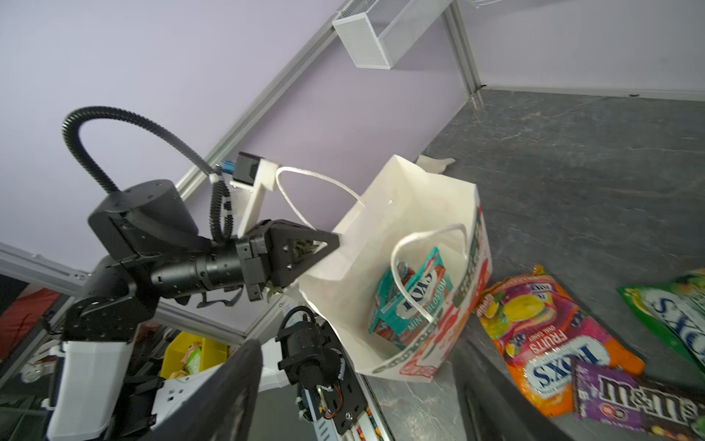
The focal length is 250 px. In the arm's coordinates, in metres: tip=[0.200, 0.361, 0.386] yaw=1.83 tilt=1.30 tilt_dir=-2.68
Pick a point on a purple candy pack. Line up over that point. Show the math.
Purple candy pack: pixel (635, 403)
Spot straight below the gripper: (524, 432)
Error right in the picture ≈ 0.118 m
Error up in the picture ≈ 0.015 m
Picture right, in the arm's axes = (cos(yaw), sin(yaw)) = (cos(1.83), sin(1.83)) = (-0.256, 0.967)
Picture up, in the arm's axes = (-sin(yaw), cos(yaw)) = (-0.967, -0.256)
Move = error right × picture right + error up × picture up = 0.118 × (-0.256, 0.967) + 0.015 × (-0.967, -0.256) = (-0.045, 0.110) m
Goal = tip + move = (0.200, 0.361) + (-0.045, 0.110) = (0.155, 0.471) m
Distance to move = √((-0.045)² + 0.110²) = 0.119 m
Lined up before moving (within 0.02 m)? 0.119 ≥ 0.02, so no
